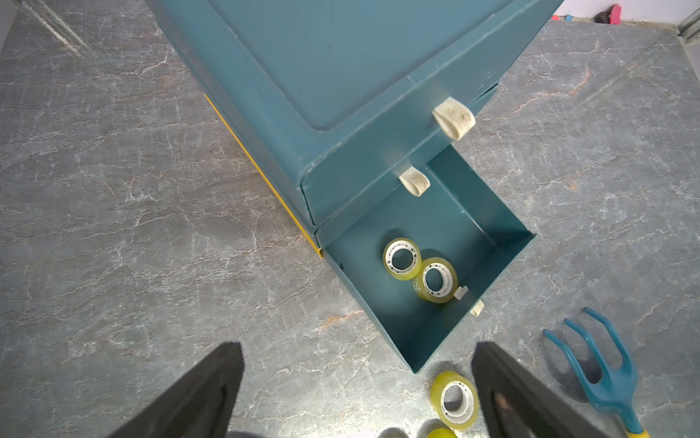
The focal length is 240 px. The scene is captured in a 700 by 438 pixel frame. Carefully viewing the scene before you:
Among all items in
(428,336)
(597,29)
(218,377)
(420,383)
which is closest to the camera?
(218,377)

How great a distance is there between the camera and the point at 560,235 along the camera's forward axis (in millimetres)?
328

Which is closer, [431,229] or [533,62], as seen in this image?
[431,229]

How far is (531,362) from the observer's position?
28.3 centimetres

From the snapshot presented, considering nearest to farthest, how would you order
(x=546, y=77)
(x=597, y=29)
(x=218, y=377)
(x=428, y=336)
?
(x=218, y=377) → (x=428, y=336) → (x=546, y=77) → (x=597, y=29)

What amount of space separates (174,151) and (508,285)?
44.9 cm

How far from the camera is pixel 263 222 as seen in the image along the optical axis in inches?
11.80

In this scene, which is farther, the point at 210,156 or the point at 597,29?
the point at 597,29

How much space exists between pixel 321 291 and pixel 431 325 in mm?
125

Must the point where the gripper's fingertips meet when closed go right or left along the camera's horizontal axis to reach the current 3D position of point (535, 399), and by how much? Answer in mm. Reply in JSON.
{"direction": "right", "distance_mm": 49}

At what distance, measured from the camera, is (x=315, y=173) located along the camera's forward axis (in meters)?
0.087

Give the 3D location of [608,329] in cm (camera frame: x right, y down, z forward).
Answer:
(29.4, 12.3, 28.2)

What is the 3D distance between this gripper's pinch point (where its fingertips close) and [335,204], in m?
0.070

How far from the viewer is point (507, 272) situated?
30.8 centimetres

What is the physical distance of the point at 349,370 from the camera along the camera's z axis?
0.875ft

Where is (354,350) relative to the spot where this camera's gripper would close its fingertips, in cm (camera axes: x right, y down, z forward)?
(0.1, 8.9, 17.7)

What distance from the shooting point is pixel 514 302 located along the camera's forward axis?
299 millimetres

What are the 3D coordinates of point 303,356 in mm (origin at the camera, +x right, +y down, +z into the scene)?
(-54, 143, 267)

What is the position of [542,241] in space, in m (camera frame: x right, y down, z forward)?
(0.249, 0.031, 0.323)

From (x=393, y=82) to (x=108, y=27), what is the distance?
49.5 cm

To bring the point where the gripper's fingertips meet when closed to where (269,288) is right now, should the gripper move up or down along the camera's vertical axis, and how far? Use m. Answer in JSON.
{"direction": "down", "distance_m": 0.028}

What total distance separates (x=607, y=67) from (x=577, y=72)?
0.062 metres

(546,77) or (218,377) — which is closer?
(218,377)

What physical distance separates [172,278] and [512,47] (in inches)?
14.10

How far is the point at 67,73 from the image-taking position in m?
0.328

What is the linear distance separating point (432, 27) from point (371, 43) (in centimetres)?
2.8

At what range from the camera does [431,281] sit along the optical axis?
0.290m
